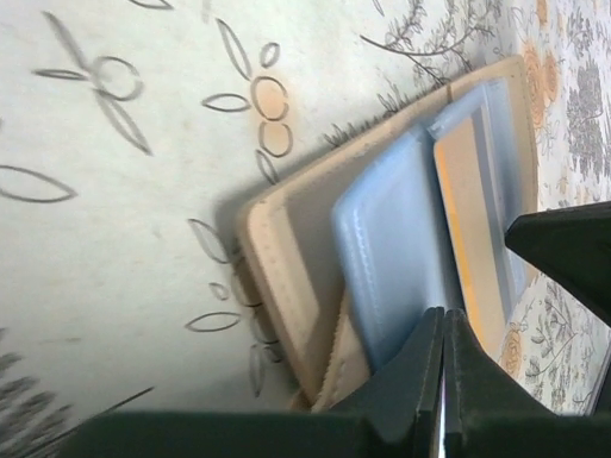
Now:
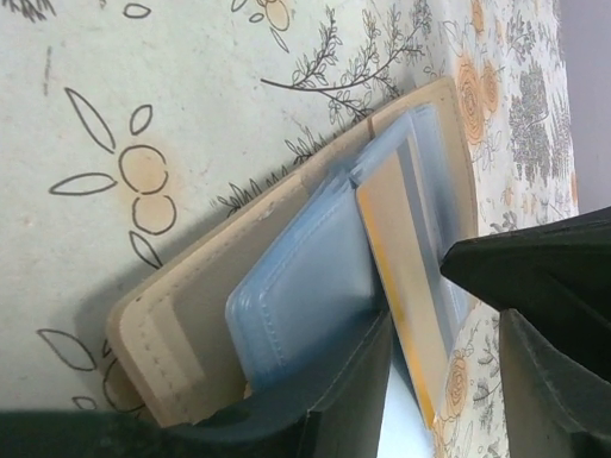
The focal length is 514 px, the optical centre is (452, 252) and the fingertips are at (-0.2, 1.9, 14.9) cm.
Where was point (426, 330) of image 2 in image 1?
[488, 297]
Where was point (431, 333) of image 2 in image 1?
[492, 301]
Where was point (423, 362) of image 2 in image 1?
[483, 325]
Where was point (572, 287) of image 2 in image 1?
out of view
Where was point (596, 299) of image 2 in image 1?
out of view
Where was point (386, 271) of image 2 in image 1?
[456, 230]
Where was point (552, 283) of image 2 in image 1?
out of view
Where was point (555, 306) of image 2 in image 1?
out of view
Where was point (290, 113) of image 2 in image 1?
[382, 70]
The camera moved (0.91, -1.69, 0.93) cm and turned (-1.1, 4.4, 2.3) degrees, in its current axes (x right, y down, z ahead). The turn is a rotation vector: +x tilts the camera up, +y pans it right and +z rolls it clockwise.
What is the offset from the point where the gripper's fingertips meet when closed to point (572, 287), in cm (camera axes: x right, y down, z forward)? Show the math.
Same point in image 1: out of view, so can't triangulate
Estimated depth ≈ 19.3 cm
Right of the camera = (x - centre x) × depth / focal length = (572 - 452) × 19.3 / 514 = 4.5 cm
Down from the camera = (y - centre y) × depth / focal length = (287 - 252) × 19.3 / 514 = 1.3 cm
From the fingertips = (right, down, depth) - fingertips = (4.5, 1.3, 19.3) - (-0.2, 1.9, 14.9) = (4.7, -0.6, 4.4) cm
Between the fingers? no
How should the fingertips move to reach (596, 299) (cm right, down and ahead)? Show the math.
Same point in image 1: out of view, so can't triangulate
Estimated depth ≈ 19.4 cm
Right of the camera = (x - centre x) × depth / focal length = (596 - 452) × 19.4 / 514 = 5.4 cm
Down from the camera = (y - centre y) × depth / focal length = (299 - 252) × 19.4 / 514 = 1.8 cm
From the fingertips = (right, down, depth) - fingertips = (5.4, 1.8, 19.4) - (-0.2, 1.9, 14.9) = (5.6, -0.1, 4.5) cm
Between the fingers? no
